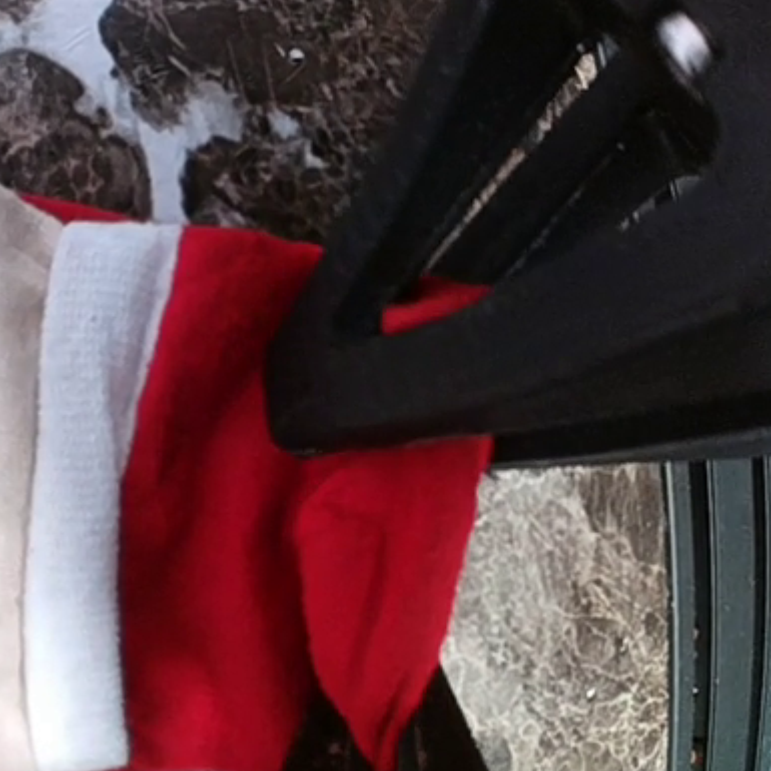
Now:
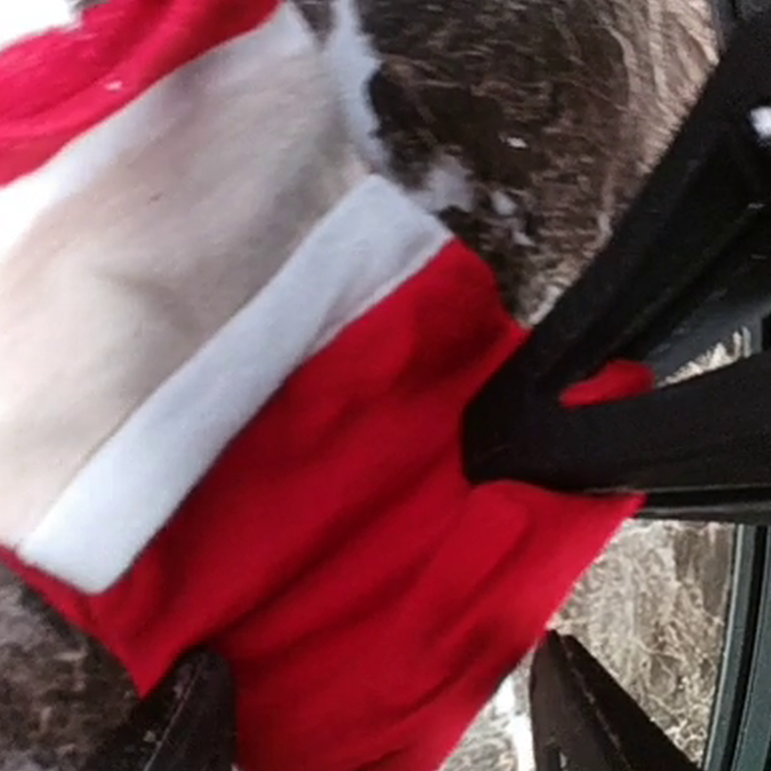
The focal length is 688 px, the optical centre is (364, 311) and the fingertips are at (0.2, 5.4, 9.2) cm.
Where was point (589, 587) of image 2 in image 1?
[474, 555]
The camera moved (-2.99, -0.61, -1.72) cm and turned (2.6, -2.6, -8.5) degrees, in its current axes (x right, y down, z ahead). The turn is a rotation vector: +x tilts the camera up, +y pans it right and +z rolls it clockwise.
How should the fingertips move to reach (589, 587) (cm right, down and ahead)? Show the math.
In image 1: (474, 555)
Lens distortion: too large to triangulate
Estimated depth ≈ 13.2 cm
Right of the camera ≈ 4.8 cm
Down from the camera ≈ 5.8 cm
Offset = (right, down, depth) - fingertips = (4.8, 5.8, 13.2) - (0.2, 5.4, 9.2) = (4.6, 0.4, 4.0) cm
Between the fingers? no
